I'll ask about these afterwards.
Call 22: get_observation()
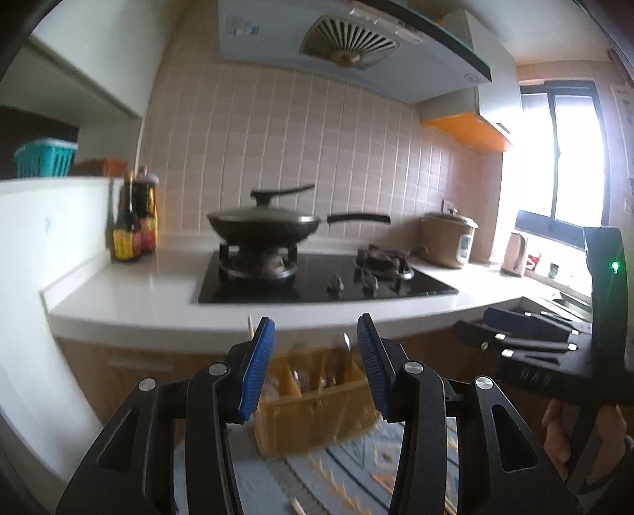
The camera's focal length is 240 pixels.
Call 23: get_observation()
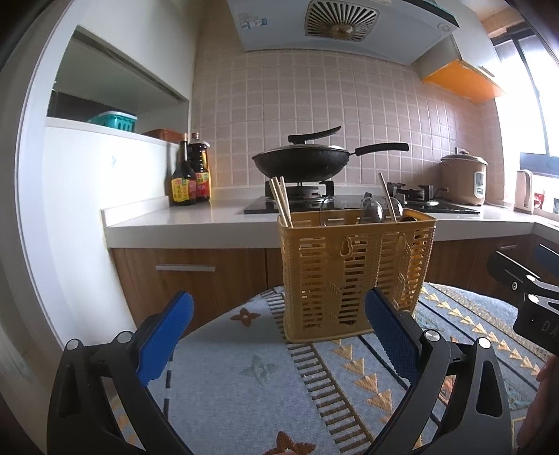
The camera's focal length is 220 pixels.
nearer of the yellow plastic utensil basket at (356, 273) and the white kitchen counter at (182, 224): the yellow plastic utensil basket
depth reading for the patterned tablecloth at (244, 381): 17.9 cm
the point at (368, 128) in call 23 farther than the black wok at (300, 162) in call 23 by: 32.5 cm
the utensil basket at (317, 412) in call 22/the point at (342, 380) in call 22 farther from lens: the point at (342, 380) in call 22
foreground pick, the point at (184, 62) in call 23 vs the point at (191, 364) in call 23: the point at (191, 364) in call 23
